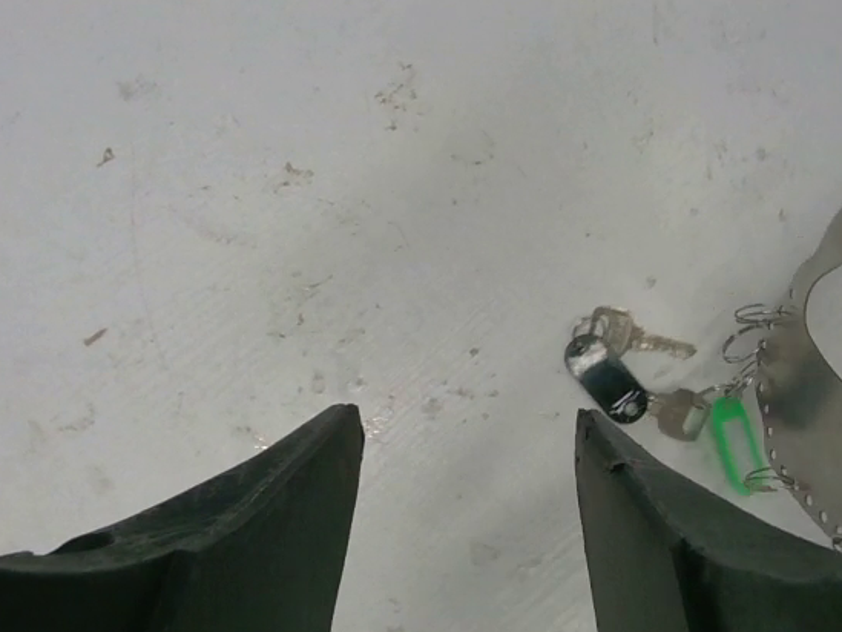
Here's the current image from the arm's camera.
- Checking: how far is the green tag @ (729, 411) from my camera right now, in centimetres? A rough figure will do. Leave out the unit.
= 32
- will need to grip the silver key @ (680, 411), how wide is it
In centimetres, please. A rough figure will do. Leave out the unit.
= 3
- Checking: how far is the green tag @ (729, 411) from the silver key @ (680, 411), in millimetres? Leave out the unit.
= 24
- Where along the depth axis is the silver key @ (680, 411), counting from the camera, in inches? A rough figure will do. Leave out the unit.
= 13
